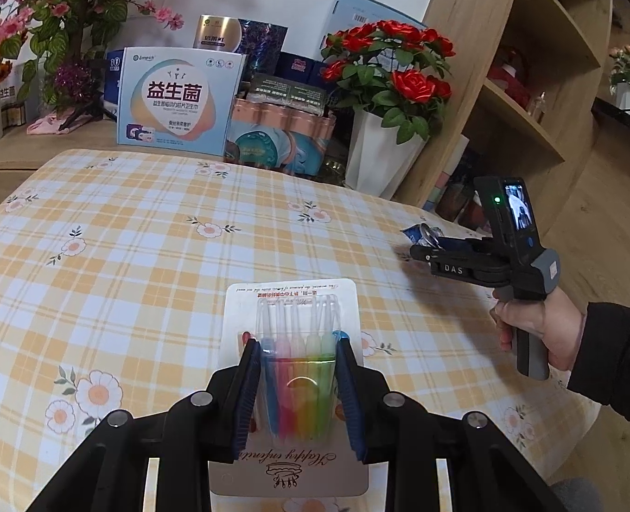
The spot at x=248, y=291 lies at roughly 15 cm from the camera.
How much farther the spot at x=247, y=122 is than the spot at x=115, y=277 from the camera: 26 cm.
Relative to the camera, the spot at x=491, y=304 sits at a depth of 43 cm.
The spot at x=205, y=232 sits 32 cm from the camera.
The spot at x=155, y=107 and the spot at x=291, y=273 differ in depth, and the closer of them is the spot at x=291, y=273.
